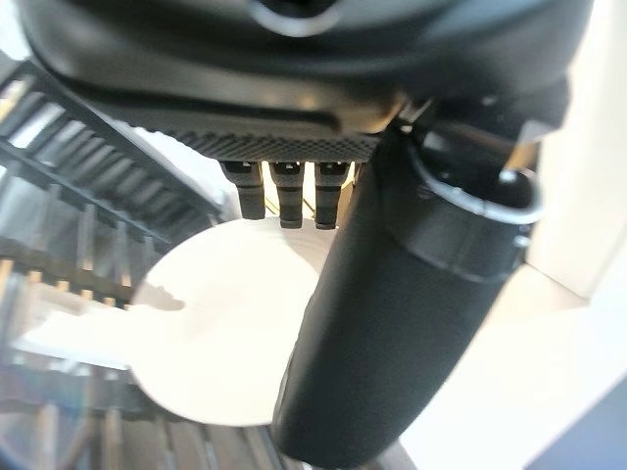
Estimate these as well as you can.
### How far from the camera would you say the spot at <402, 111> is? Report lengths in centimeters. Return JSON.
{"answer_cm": 5.2}

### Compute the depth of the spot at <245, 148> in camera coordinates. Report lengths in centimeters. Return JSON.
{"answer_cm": 6.8}

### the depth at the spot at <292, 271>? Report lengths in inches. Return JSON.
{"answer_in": 11.0}

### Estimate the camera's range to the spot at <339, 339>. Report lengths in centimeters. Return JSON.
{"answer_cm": 6.0}

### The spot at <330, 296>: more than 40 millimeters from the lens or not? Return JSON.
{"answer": true}

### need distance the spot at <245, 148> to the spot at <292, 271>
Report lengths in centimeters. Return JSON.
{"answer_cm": 21.5}

